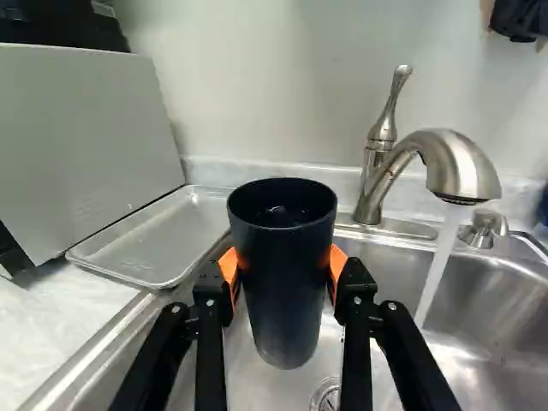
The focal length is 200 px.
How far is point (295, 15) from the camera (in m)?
0.38
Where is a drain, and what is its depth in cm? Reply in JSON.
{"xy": [324, 395], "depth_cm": 35.8}
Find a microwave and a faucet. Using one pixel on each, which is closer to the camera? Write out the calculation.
Microwave: pixel (86, 145), depth ~ 33.9 cm
Faucet: pixel (461, 170), depth ~ 16.5 cm
Depths: 16.5 < 33.9
Closer to the camera: faucet
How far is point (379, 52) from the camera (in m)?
0.37
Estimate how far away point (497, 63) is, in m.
0.33
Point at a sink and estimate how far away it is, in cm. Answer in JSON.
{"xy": [389, 265], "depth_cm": 39.2}
